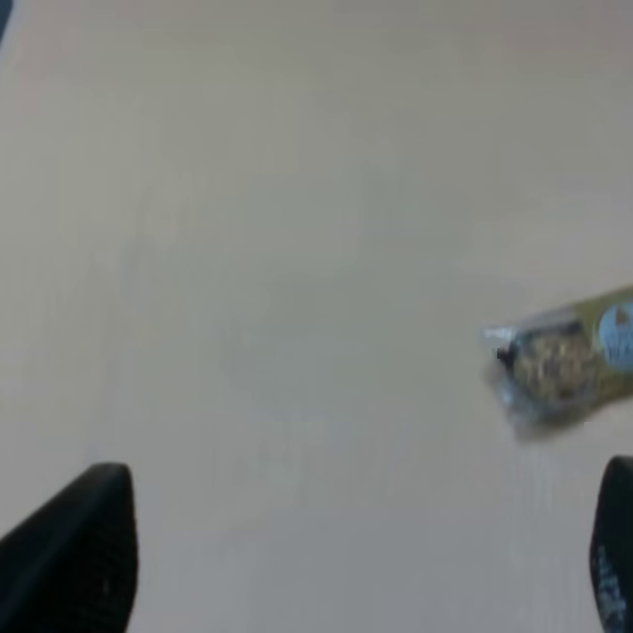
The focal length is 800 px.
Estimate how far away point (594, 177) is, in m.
0.48
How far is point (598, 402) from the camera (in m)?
0.40
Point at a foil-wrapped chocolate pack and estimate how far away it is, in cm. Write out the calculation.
Location: (608, 346)
Opposite edges: (596, 297), (626, 392)
Apparent size = sqrt((626 - 596)^2 + (392 - 297)^2) = 100 px
Real size ≈ 5.2 cm
Distance from the camera = focal length * real size / apparent size = 800 * 5.2 / 100 = 41.6 cm
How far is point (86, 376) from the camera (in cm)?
39.9
